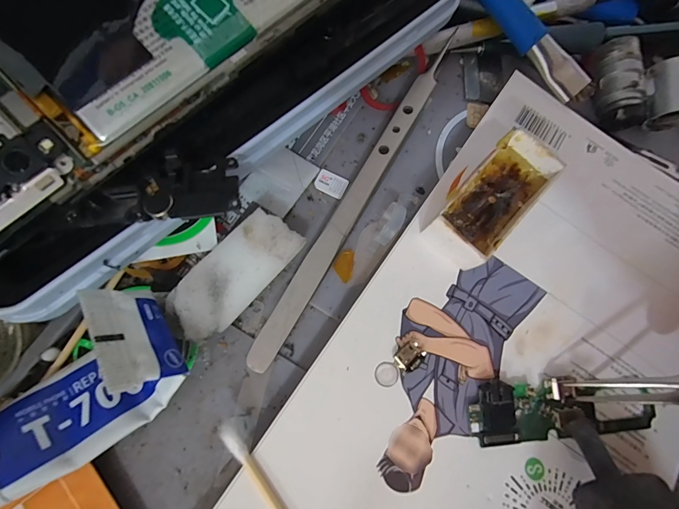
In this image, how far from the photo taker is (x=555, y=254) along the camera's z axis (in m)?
0.125

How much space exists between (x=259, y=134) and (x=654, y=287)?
15.3cm

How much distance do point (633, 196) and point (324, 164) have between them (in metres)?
0.127

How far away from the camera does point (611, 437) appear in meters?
0.111

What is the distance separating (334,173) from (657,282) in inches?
5.13

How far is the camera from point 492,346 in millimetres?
114

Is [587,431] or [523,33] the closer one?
[587,431]

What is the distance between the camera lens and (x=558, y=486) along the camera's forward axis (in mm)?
104

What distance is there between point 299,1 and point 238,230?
7.2cm

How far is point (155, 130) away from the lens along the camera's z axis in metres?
0.093

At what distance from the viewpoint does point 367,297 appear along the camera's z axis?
11.4 centimetres

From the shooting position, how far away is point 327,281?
123 millimetres

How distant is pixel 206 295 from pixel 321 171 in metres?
0.066

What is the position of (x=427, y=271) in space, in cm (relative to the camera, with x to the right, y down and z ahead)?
(3.1, 0.6, 11.8)

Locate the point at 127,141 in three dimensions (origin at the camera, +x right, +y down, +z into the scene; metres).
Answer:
(-0.057, -0.030, 0.090)

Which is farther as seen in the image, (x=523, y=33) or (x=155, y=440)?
(x=523, y=33)

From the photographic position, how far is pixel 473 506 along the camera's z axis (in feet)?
0.332

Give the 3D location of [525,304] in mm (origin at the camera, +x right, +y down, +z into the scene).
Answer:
(66, 18, 119)

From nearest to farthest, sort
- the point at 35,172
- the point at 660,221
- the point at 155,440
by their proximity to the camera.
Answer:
the point at 35,172
the point at 155,440
the point at 660,221

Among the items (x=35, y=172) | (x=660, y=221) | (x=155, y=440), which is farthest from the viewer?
(x=660, y=221)

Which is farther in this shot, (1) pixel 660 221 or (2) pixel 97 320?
(1) pixel 660 221

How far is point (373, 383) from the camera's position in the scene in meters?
0.107

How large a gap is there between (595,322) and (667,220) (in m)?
0.059
